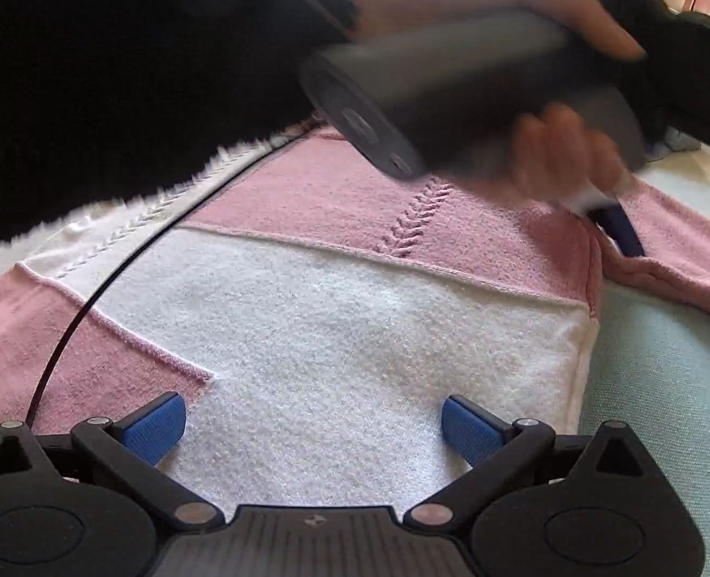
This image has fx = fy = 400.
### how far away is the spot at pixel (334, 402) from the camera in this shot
14.9 centimetres

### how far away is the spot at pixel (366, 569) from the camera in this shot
4.3 centimetres

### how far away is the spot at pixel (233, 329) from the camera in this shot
18.5 centimetres

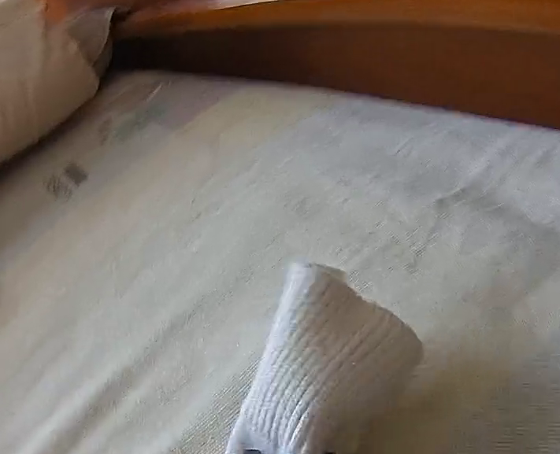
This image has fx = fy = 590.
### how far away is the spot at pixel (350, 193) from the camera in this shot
26.7 centimetres

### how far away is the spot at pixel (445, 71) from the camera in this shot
28.7 centimetres

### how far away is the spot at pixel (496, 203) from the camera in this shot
21.4 centimetres

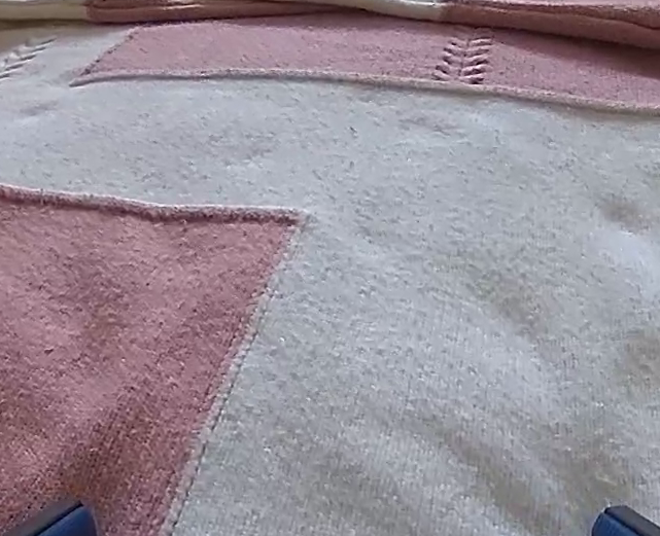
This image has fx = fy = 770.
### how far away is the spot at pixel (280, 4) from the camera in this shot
38.4 centimetres

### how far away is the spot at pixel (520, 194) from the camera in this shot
23.6 centimetres

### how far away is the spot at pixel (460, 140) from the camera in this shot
26.6 centimetres

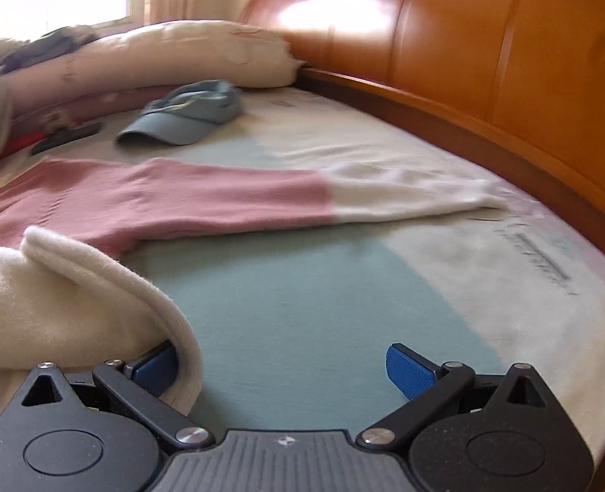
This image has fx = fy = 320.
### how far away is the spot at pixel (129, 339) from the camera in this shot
10.5 centimetres

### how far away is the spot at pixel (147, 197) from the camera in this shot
26.1 centimetres

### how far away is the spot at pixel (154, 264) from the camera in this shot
20.7 centimetres

